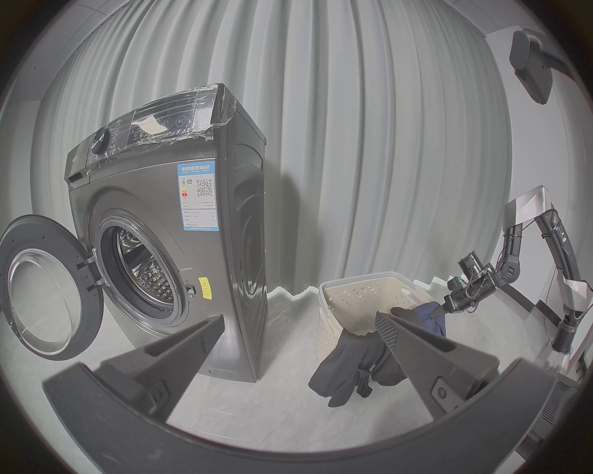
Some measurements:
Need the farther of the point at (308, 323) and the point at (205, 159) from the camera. the point at (308, 323)
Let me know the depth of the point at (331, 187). 79.2 cm
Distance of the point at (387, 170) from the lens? 70.3 cm
